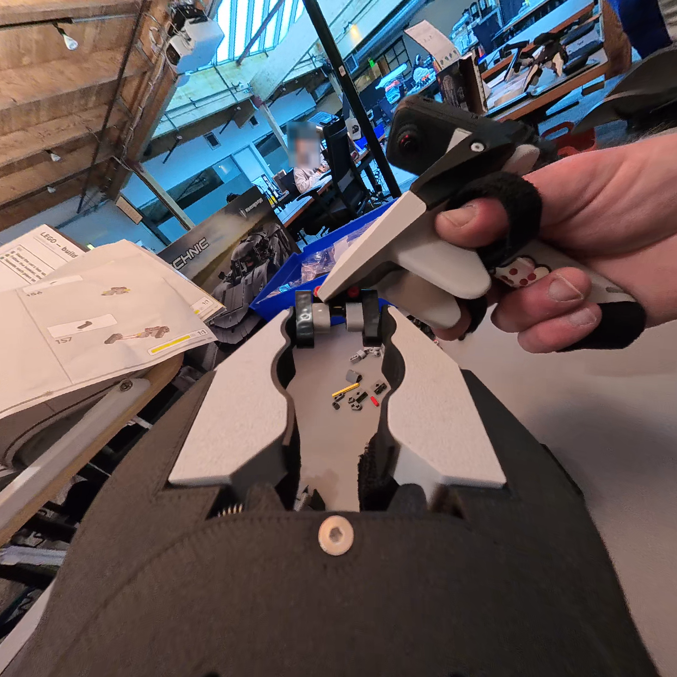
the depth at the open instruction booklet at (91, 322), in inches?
12 in.
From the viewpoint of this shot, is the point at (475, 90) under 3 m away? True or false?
True.
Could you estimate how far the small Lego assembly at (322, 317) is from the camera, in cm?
13 cm.
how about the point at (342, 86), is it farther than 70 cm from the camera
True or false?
True.
